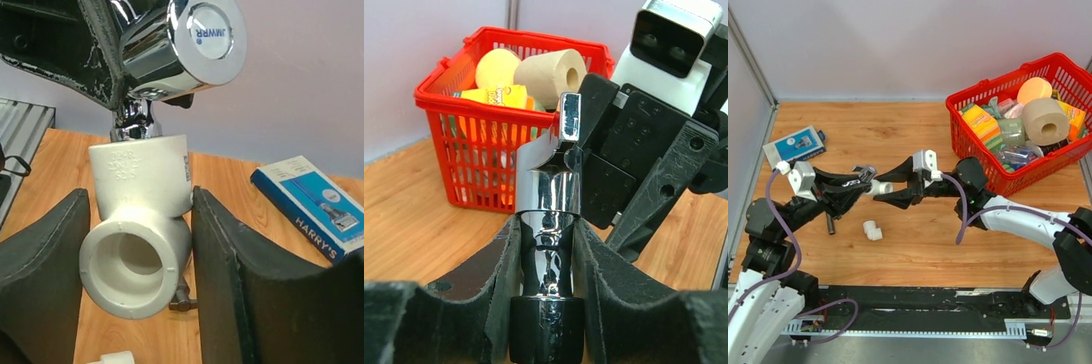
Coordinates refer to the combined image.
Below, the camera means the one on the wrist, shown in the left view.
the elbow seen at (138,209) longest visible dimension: 57 millimeters
